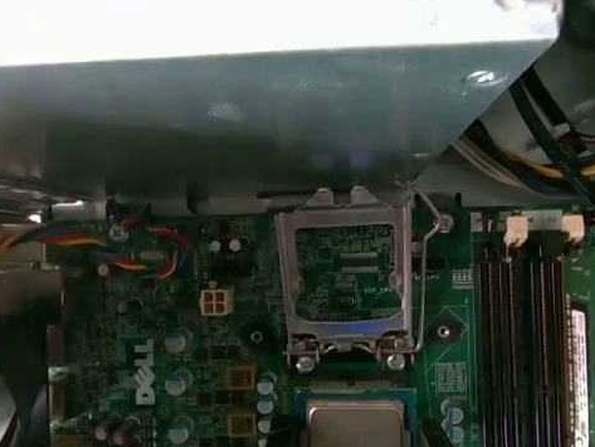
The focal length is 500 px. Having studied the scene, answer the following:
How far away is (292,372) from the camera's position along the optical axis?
19.9 cm

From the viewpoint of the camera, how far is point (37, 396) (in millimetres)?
155

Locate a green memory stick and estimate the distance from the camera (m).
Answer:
[579, 360], 0.170 m

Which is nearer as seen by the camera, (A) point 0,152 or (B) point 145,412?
(A) point 0,152

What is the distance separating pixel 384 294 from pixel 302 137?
10.5 cm

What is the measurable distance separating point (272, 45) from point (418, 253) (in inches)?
5.64

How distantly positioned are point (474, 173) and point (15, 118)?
170mm

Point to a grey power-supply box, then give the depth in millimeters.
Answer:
(242, 44), 62 millimeters

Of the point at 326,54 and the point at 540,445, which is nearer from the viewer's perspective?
the point at 326,54

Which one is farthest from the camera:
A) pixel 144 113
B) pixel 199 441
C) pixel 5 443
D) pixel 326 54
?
pixel 199 441

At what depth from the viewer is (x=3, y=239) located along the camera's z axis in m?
0.133

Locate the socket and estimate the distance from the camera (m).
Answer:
(347,272), 0.200 m

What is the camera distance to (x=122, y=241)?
0.682 feet

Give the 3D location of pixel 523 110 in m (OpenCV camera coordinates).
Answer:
(0.084, -0.042, 0.180)

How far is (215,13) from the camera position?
0.063m

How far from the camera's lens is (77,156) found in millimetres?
127

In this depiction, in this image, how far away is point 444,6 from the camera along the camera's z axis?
0.197 ft

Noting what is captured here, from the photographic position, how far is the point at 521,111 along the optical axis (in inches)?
7.11

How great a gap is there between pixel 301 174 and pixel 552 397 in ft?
0.427

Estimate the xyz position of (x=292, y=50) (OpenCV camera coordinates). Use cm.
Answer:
(-0.1, -2.1, 6.2)
